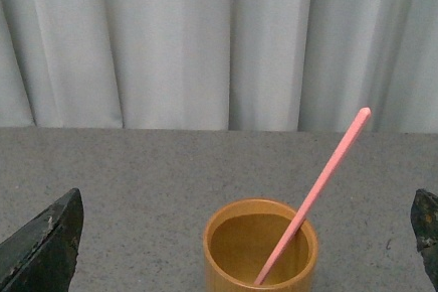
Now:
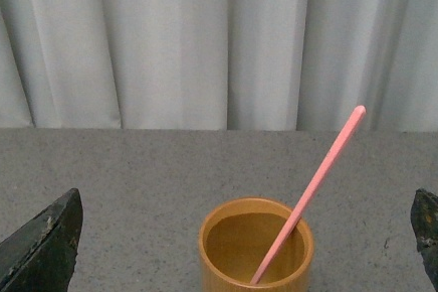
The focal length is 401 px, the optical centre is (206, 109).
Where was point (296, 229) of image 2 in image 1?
[300, 229]
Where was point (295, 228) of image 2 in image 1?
[300, 228]
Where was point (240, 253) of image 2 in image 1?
[243, 253]
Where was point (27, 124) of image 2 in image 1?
[28, 123]
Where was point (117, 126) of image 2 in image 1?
[118, 125]
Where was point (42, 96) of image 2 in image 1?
[44, 95]
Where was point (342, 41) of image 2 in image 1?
[344, 42]
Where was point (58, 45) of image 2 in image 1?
[60, 45]
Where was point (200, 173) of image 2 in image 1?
[202, 173]
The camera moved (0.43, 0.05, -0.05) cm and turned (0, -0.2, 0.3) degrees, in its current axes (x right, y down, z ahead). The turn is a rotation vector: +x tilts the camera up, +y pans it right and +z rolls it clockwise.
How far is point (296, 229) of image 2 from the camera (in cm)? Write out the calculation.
Same point in image 1: (300, 229)
Lens distortion: small
Corrected for the turn = (300, 229) rotated by (0, 0.2, -0.3) degrees = (302, 229)
Shift in x = 302 − 296 = 6 px, too small to triangulate
Depth ≈ 30.1 cm
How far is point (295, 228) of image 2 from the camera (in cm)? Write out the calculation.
Same point in image 1: (300, 228)
Lens distortion: small
Corrected for the turn = (300, 228) rotated by (0, 0.2, -0.3) degrees = (302, 228)
Shift in x = 302 − 295 = 7 px, too small to triangulate
Depth ≈ 30.3 cm
